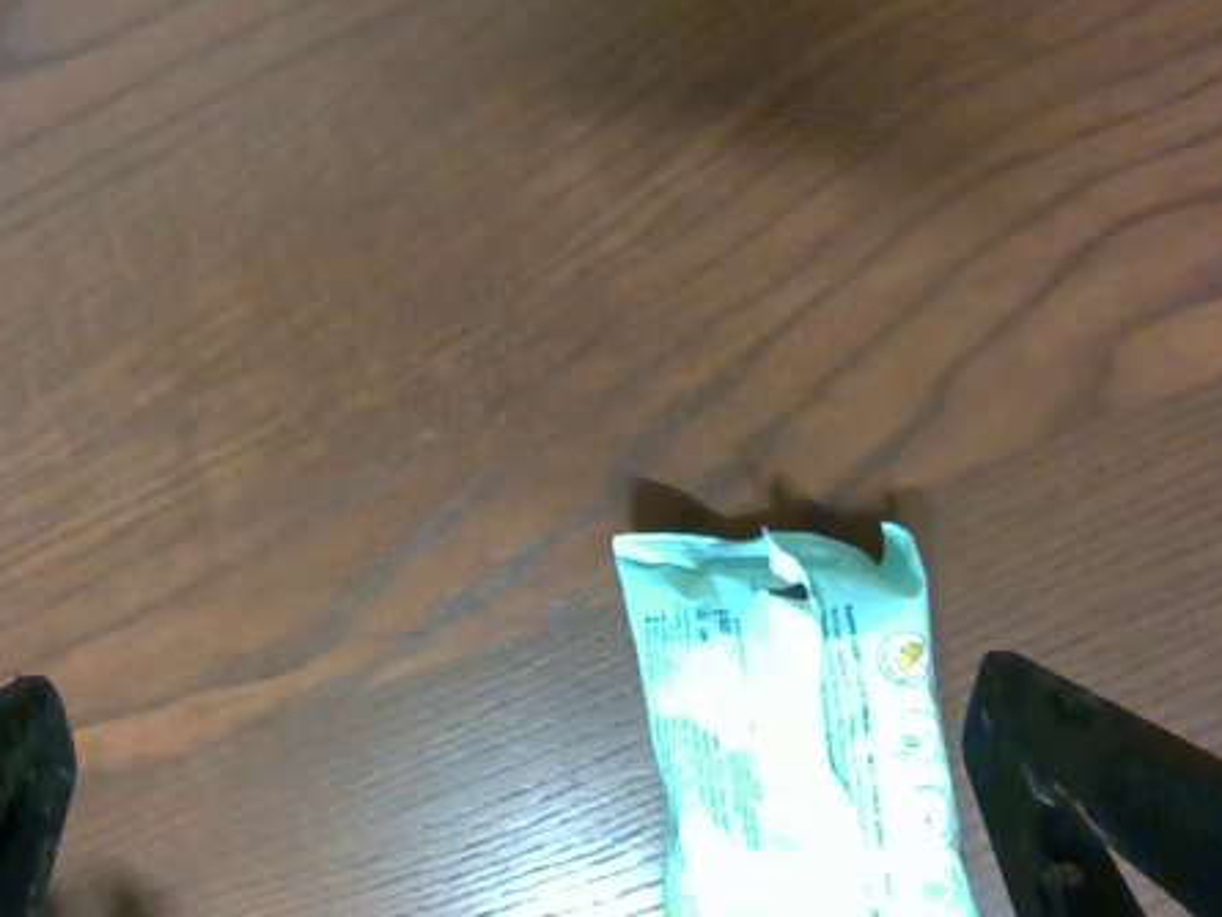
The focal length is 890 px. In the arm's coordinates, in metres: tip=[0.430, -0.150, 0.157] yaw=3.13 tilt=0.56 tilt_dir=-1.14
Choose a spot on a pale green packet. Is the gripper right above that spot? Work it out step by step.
Pale green packet: pixel (784, 627)
Where the gripper would land: (642, 590)
Offset right in the picture ≈ 0.035 m
Offset up in the picture ≈ -0.007 m
Picture right, in the arm's axes = (cos(yaw), sin(yaw)) = (cos(3.13), sin(3.13)) = (-1.000, 0.012)
Picture up, in the arm's axes = (-sin(yaw), cos(yaw)) = (-0.012, -1.000)
Move = offset right · picture right + offset up · picture up = 0.035 · (-1.000, 0.012) + (-0.007) · (-0.012, -1.000) = (-0.035, 0.007) m
Target = tip + move = (0.430, -0.150) + (-0.035, 0.007) = (0.395, -0.143) m
Distance to move = √((-0.035)² + 0.007²) = 0.036 m
Lined up (within 0.02 m)? 0.036 ≥ 0.02, so no
